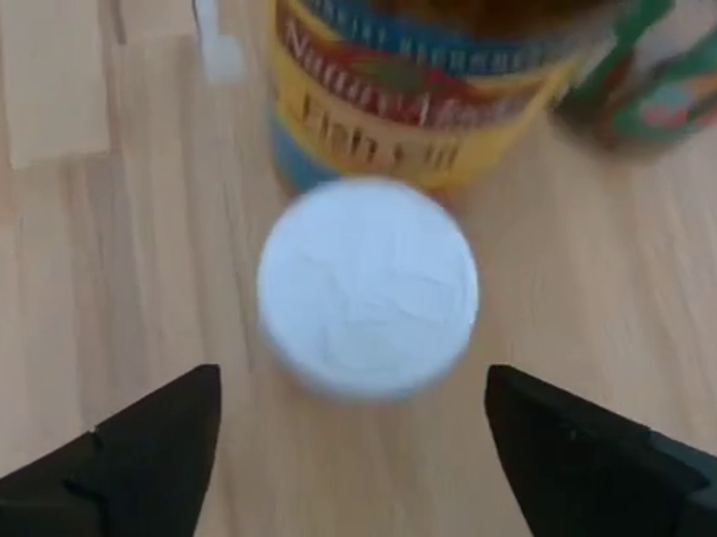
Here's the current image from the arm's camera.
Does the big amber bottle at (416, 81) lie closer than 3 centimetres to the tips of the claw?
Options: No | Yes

No

